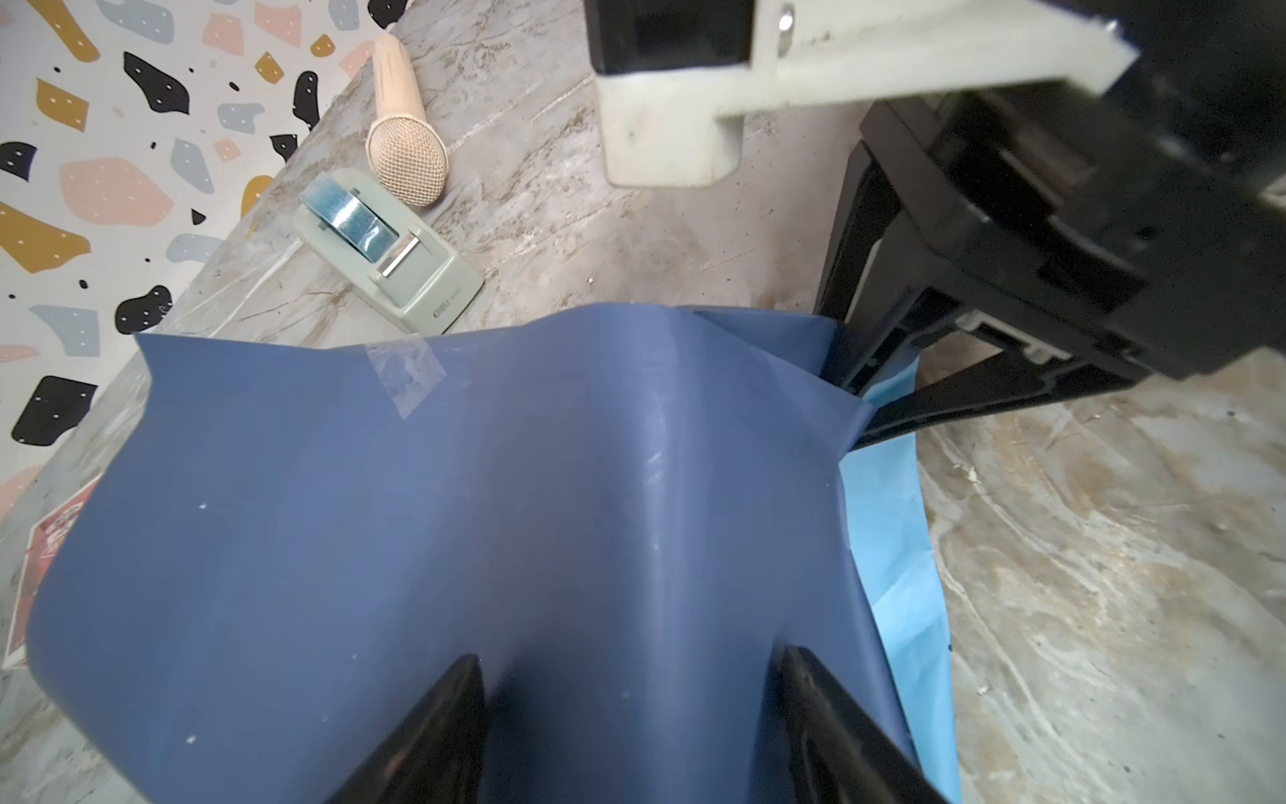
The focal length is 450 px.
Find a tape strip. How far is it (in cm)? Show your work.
Pixel: (408, 370)
Edge pixels: (382, 384), (434, 354)
Apparent size = √((434 − 382)² + (384 − 354)²) = 60 px
Actual size ≈ 2.1 cm
Depth = focal length × actual size ÷ apparent size = 450 × 2.1 ÷ 60 = 15.8 cm
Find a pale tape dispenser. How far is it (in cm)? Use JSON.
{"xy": [355, 224], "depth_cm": 24.8}
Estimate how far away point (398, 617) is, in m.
0.11
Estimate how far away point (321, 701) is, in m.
0.11
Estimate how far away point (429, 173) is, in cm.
29.4
